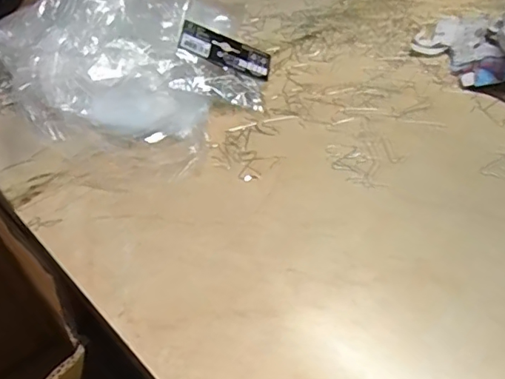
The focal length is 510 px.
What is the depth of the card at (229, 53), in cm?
54.5
